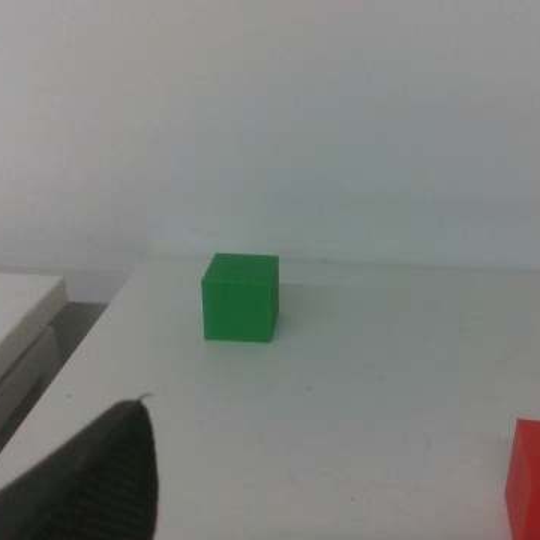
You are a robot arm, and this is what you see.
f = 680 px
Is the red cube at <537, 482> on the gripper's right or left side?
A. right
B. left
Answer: A
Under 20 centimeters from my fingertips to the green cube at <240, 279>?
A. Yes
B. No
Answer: B
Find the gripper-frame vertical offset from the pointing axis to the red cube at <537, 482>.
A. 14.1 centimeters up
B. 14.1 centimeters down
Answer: B
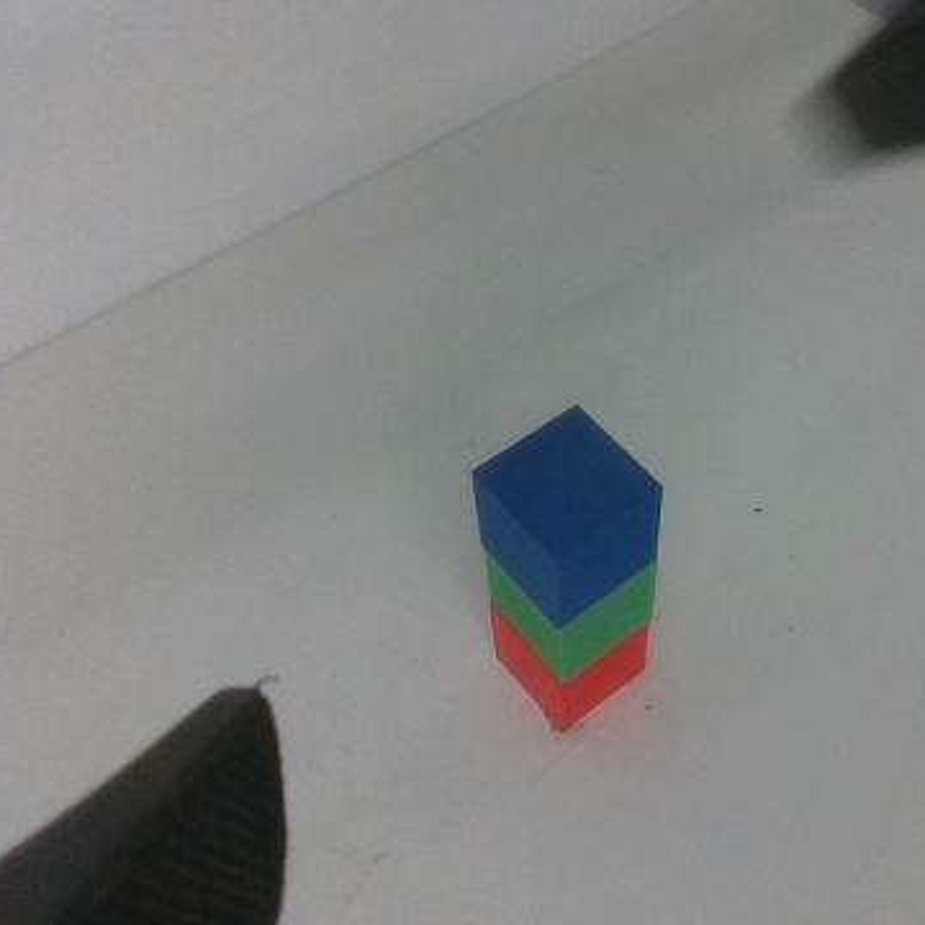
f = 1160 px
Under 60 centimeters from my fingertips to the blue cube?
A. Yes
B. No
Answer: A
